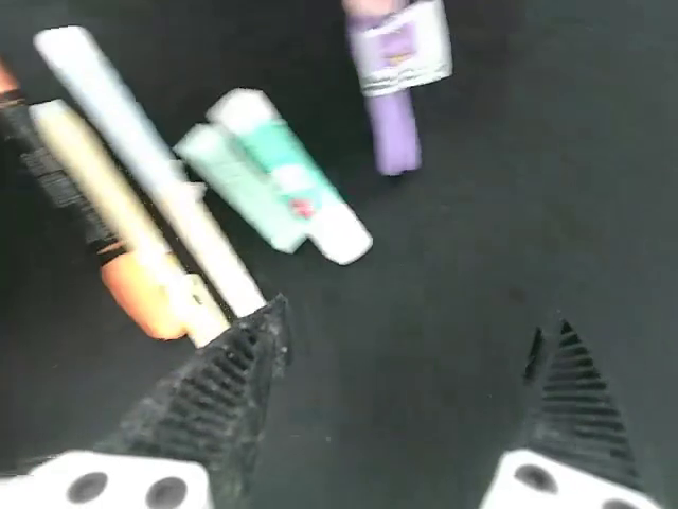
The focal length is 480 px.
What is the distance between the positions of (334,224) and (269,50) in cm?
8.3

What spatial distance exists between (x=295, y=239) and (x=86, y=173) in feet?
0.302

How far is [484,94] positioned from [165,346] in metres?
0.195

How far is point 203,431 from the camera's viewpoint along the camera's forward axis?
0.087 meters

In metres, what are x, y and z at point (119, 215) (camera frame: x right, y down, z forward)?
(-0.091, -0.014, 0.206)

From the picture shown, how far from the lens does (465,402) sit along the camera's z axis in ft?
0.817

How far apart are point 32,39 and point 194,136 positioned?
7.3 cm

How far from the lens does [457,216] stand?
242mm

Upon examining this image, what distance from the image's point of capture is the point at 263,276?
222mm

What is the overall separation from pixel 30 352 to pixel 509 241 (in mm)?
228

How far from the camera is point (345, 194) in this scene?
22.8 centimetres

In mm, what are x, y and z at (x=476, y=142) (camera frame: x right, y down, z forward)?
(72, -53, 242)

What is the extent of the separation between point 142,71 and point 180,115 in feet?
0.076

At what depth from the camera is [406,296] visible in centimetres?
23.8

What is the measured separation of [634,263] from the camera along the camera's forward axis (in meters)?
0.267

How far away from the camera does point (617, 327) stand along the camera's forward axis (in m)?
0.267

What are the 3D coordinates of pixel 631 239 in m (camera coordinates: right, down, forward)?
(0.164, -0.005, 0.266)

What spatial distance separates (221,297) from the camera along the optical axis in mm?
217
